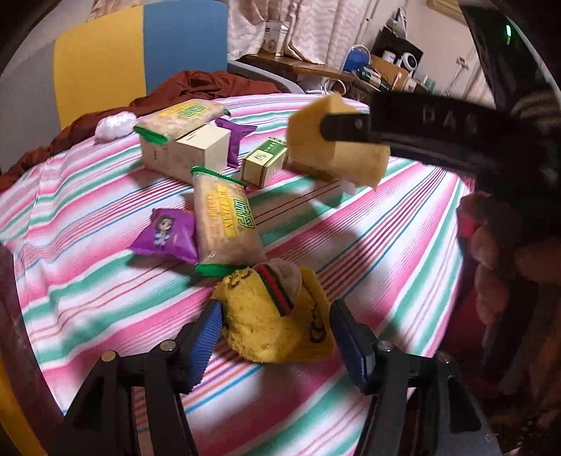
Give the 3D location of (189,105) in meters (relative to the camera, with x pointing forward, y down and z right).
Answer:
(0.187, -0.154, -0.094)

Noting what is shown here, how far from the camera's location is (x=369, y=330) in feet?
0.277

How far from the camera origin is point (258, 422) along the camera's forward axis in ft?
0.354

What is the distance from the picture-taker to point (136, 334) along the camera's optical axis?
121 mm

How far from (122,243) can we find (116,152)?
0.177m

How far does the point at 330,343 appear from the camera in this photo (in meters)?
0.123

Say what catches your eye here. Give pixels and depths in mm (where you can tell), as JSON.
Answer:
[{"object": "cream box", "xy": [189, 151], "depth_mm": 182}, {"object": "yellow fuzzy sock pack", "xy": [259, 326], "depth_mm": 115}, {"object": "small green box", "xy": [264, 161], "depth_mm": 215}, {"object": "rust cloth", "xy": [196, 86], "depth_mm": 449}, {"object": "chair", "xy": [140, 52]}, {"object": "striped tablecloth", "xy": [385, 245], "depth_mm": 220}]

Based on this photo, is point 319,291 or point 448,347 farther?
point 448,347

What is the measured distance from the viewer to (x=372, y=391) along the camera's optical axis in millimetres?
62

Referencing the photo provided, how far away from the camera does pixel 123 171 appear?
210mm

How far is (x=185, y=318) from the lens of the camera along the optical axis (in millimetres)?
139

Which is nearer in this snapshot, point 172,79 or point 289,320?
point 289,320

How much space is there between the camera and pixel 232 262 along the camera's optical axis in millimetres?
150

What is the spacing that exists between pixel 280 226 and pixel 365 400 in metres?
0.173

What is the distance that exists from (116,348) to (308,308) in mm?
139

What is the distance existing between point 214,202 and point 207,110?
11.8cm

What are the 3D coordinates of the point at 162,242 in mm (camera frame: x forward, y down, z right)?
(140, -2, -81)

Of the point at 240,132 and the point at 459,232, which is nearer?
the point at 240,132
